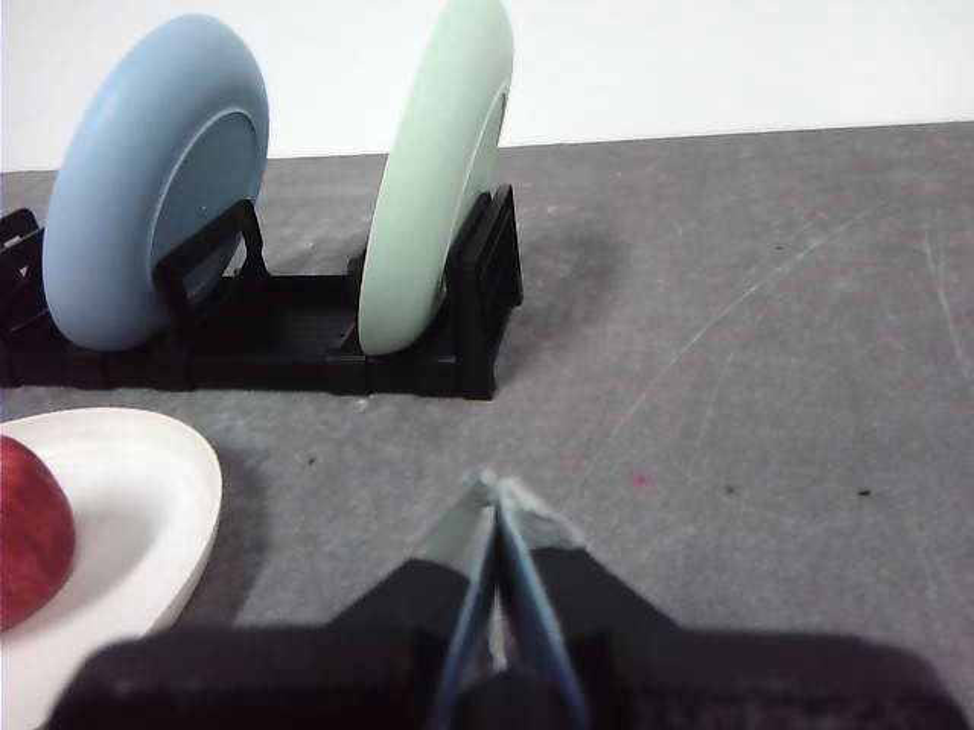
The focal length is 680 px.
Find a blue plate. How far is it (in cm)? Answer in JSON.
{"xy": [154, 183], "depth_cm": 32.7}
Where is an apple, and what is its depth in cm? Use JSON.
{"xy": [28, 552], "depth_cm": 25.3}
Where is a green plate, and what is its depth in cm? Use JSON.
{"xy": [434, 189], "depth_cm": 28.3}
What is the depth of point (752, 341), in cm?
38.5
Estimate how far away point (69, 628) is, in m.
0.27
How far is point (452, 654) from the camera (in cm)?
7.9
